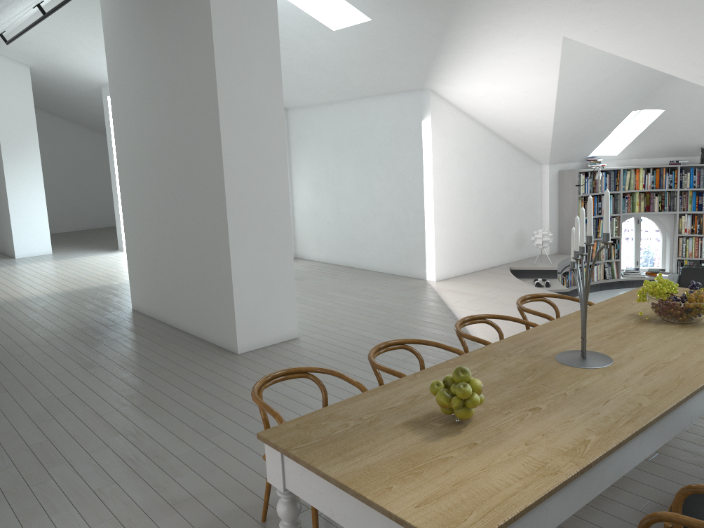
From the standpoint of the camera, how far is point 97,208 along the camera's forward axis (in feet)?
57.7

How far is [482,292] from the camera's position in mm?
7915

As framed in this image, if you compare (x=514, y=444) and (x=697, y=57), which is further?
(x=697, y=57)

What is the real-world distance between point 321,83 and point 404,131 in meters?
1.48

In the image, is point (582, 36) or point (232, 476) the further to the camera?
point (582, 36)

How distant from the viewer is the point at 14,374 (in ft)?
18.7

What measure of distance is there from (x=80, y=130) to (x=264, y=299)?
13472mm

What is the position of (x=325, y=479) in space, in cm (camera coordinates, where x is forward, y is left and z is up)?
(212, 9, -73)

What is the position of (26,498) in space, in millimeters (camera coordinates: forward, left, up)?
(3583, 1849, -1331)

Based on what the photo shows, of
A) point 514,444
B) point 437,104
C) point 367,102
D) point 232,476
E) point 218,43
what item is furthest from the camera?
point 367,102

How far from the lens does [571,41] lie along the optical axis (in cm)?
619

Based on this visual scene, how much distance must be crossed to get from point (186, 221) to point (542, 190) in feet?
20.1

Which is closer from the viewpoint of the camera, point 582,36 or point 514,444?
point 514,444

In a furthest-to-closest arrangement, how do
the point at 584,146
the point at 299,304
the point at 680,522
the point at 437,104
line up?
the point at 584,146 > the point at 437,104 > the point at 299,304 > the point at 680,522

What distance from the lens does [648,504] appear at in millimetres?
3226

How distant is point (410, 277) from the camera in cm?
901

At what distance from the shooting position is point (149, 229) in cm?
715

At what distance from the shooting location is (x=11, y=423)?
4621mm

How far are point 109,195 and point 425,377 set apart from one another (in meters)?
16.7

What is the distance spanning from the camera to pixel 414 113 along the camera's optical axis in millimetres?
8462

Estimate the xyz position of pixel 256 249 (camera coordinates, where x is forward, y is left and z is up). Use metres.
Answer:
(5.95, 0.91, 0.14)

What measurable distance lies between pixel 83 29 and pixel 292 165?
3.87 metres

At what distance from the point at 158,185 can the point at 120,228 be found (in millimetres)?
6610
